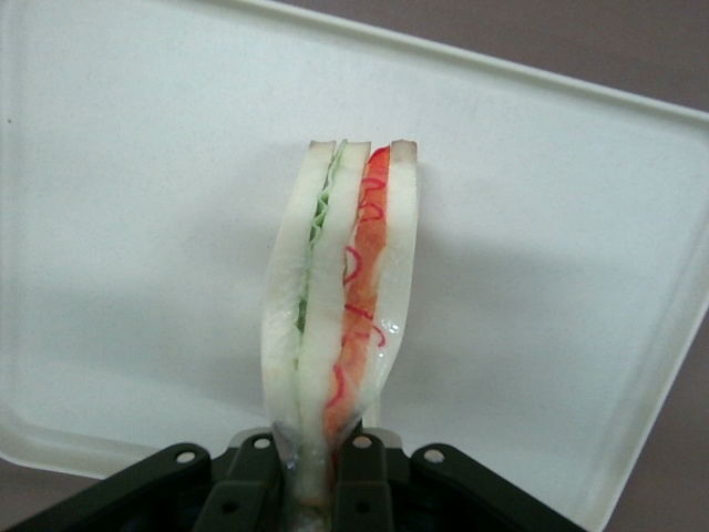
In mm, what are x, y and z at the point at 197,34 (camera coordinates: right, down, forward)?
(-74, -110, 199)

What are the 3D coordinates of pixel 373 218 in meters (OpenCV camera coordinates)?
(0.006, -0.018, 0.150)

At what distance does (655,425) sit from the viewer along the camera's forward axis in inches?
10.12

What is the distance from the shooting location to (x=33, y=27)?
0.646 ft

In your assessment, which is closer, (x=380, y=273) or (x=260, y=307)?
(x=380, y=273)

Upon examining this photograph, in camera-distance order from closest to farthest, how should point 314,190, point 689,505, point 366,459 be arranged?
point 366,459 → point 314,190 → point 689,505

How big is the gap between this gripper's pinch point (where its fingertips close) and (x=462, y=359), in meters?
0.11

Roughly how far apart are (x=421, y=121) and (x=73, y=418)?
0.26 meters

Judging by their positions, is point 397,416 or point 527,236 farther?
point 397,416

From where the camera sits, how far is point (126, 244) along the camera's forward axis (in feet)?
0.73

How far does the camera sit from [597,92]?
0.21 m

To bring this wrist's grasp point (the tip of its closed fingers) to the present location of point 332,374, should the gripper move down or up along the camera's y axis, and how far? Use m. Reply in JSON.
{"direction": "up", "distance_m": 0.021}

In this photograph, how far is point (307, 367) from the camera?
0.13 m

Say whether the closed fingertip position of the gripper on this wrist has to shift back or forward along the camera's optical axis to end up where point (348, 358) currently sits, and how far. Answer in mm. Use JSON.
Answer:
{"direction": "back", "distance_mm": 30}

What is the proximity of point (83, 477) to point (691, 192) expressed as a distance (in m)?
0.38

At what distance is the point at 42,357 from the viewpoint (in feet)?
0.79

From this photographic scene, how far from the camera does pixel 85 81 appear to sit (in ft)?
0.67

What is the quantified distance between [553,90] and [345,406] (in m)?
0.18

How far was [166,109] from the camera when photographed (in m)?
0.21

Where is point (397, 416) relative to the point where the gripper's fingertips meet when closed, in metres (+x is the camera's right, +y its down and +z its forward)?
(0.035, 0.032, 0.089)

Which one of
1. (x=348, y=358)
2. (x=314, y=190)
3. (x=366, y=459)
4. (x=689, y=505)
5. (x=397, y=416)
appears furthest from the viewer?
(x=689, y=505)

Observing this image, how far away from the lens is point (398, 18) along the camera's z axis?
199 millimetres

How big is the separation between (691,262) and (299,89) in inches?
8.87

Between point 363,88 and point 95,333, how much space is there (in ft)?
0.64

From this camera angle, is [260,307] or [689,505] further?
[689,505]

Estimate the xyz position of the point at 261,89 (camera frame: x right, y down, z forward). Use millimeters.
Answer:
(-46, -88, 206)

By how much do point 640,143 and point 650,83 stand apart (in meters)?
0.03
